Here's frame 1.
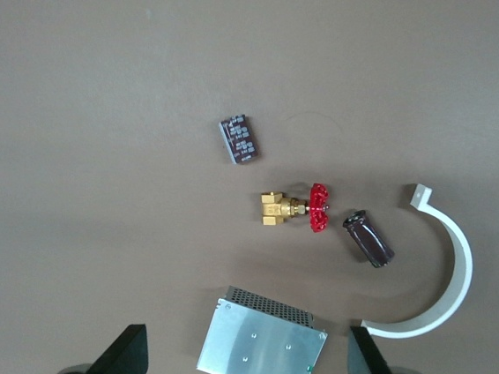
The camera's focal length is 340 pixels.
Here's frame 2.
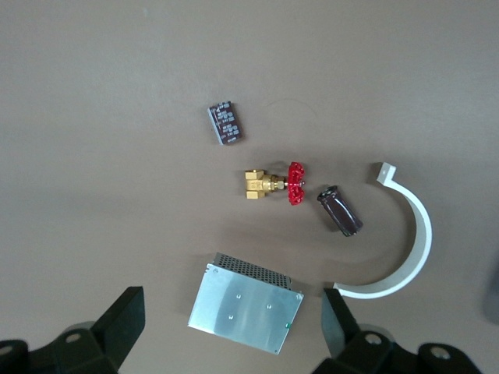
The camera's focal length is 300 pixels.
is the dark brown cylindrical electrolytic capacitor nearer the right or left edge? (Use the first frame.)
right
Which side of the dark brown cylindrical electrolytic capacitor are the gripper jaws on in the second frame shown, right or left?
left
